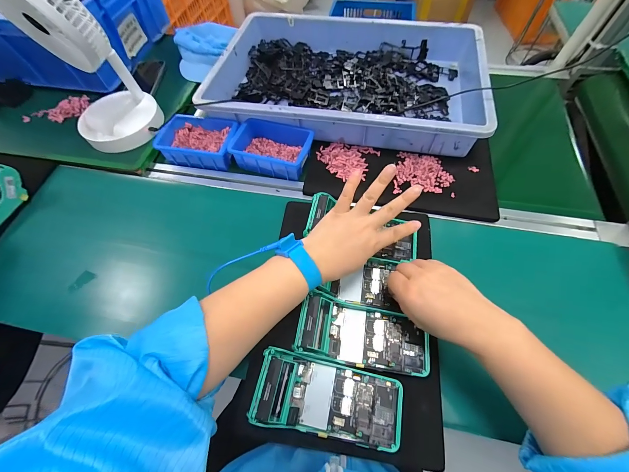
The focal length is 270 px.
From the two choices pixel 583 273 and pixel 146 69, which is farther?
pixel 146 69

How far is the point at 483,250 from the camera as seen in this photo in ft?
1.951

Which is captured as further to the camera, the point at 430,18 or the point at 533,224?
the point at 430,18

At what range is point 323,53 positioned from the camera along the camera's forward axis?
0.695 m

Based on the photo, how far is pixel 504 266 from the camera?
56.3cm

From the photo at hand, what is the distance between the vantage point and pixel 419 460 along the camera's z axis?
0.990 feet

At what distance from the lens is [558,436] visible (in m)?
0.236

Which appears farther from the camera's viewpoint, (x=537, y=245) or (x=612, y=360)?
(x=537, y=245)

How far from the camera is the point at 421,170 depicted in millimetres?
506

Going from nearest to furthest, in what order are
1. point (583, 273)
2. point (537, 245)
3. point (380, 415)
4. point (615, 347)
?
point (380, 415), point (615, 347), point (583, 273), point (537, 245)

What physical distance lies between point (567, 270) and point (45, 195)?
978mm

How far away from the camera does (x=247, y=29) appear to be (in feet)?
2.128

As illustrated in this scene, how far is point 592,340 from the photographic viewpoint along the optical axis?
43.3 centimetres

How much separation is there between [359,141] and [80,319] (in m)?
0.766

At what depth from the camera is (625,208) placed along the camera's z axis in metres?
0.503

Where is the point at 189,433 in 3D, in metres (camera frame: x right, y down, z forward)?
(-0.095, 0.151, 0.206)

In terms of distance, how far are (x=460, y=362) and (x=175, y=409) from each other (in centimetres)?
33.2

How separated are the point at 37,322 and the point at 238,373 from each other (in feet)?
1.691

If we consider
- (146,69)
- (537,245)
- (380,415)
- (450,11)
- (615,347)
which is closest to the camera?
(380,415)

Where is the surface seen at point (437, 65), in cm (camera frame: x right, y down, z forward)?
(29.6, -40.8, 64.6)

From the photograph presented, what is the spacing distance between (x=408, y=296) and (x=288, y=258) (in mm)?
146

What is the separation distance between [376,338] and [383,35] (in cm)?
68.4

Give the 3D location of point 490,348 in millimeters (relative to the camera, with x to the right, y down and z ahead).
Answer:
(174, 110, 265)
